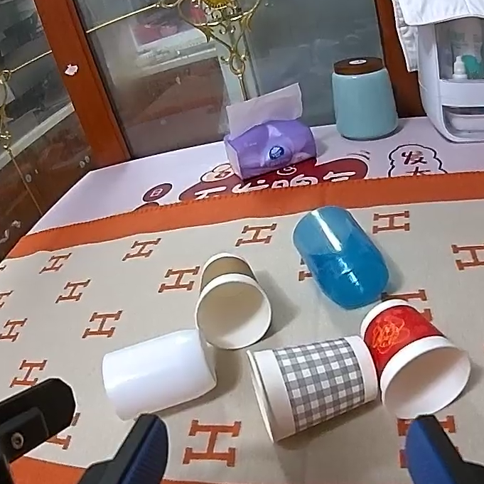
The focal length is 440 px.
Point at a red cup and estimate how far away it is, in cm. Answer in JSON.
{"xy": [413, 358], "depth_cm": 28.3}
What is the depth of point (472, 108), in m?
0.603
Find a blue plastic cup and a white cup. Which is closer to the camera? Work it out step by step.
Blue plastic cup: at (342, 260), depth ≈ 40.7 cm
White cup: at (158, 374), depth ≈ 34.9 cm
Comparison: 34.9 < 40.7
Answer: white cup
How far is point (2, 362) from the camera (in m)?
0.481
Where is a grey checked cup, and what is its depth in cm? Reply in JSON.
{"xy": [314, 386], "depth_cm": 30.0}
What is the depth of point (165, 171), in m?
0.808
